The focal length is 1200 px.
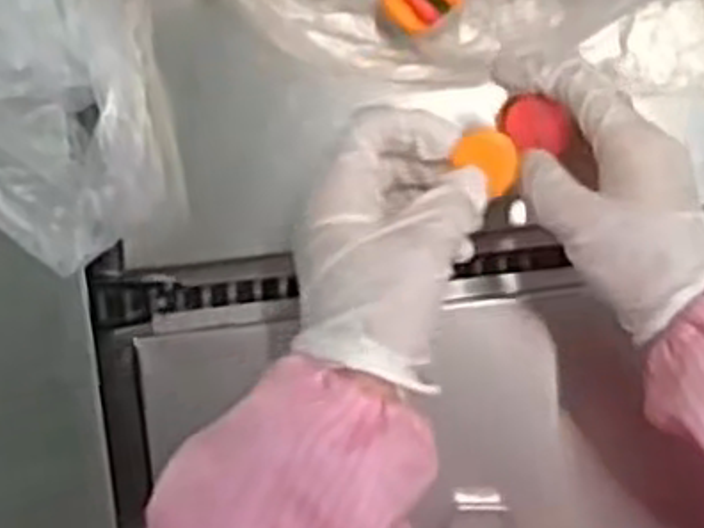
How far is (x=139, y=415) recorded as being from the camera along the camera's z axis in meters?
0.60

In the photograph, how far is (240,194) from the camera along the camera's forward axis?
61.5 cm

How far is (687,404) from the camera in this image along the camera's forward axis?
1.438ft

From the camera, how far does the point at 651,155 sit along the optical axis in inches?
18.23

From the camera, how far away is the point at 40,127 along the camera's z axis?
0.55 m

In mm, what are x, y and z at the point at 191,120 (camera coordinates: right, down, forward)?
(-78, -71, 612)

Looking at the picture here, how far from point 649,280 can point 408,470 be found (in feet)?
0.40

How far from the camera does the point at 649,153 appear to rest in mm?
463

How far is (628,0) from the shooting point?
570 millimetres

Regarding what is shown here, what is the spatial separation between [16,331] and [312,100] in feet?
0.57

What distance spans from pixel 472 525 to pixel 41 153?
0.26 meters

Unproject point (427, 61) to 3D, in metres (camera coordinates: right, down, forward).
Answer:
(0.037, -0.097, 0.576)

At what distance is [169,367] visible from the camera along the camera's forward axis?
0.59 metres

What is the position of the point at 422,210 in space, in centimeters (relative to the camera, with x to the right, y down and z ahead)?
(2.7, -2.0, 46.1)

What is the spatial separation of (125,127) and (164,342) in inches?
4.40

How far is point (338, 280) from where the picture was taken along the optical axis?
0.45 metres
